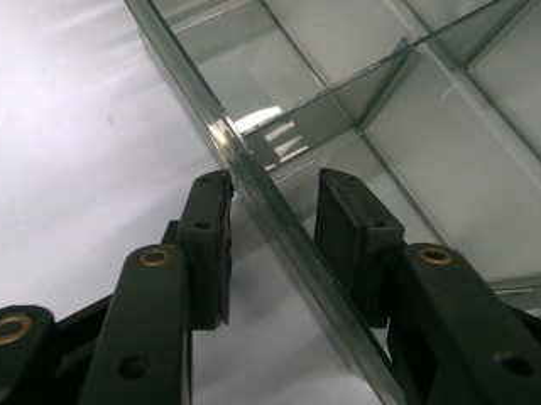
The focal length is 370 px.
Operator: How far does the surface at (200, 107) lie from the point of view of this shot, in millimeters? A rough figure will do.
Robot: Approximately 81 millimeters
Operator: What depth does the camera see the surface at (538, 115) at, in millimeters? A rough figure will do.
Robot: Approximately 121 millimeters
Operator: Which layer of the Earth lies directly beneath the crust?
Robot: The mantle
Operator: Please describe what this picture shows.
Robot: Two black gripper fingers are positioned on either side of the wall of a clear, divided container resting on a pale surface.
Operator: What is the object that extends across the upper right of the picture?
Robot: It is a clear container divided into compartments.
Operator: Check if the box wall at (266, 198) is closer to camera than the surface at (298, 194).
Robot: Yep
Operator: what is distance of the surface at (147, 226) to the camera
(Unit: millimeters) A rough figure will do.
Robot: Approximately 108 millimeters
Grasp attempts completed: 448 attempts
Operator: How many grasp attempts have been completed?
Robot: A total of 448 grasp attempts have been completed.
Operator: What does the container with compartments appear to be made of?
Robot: It appears to be made of clear plastic.
